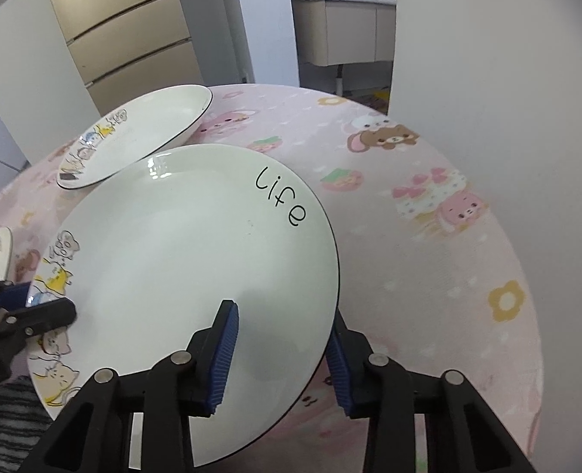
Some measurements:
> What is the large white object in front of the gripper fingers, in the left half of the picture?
A plate
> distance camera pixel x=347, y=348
86 mm
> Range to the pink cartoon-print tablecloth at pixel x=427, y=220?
171 mm
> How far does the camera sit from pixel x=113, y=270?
154 mm
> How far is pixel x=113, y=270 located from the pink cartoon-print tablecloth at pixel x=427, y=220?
225 mm
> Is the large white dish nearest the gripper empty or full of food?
Empty
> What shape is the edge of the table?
Round
